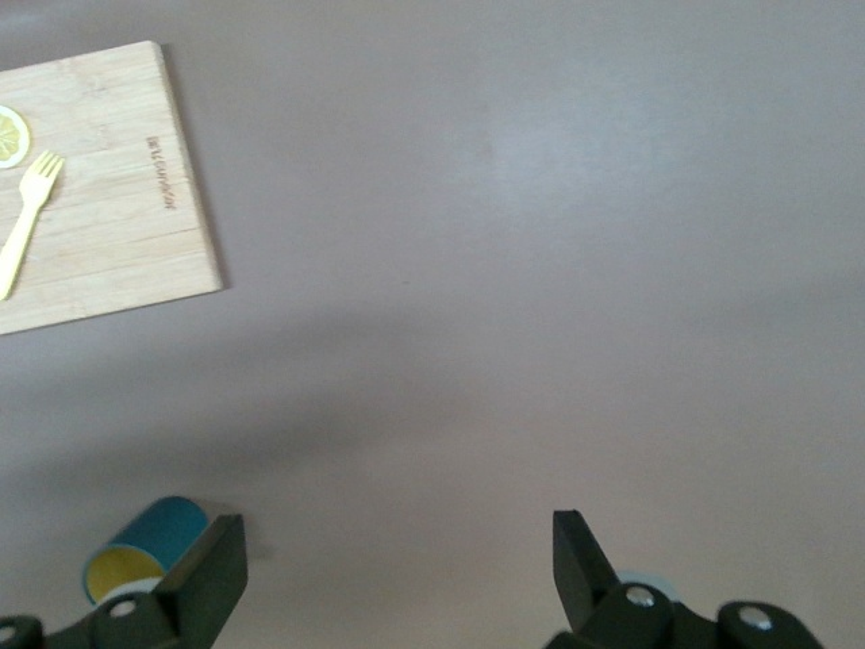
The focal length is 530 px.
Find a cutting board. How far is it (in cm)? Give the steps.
Position in the image: (122, 242)
Opposite edges: (59, 59), (111, 311)
Size in pixels = sqrt((111 - 59)^2 + (311 - 59)^2) = 257 px
Physical size: about 23.7 cm
Depth = focal length * physical size / size in pixels = 530 * 23.7 / 257 = 48.9 cm
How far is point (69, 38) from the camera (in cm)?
49.5
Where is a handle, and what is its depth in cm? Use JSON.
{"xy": [14, 250], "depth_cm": 50.5}
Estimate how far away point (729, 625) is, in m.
0.094
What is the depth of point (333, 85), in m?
0.500
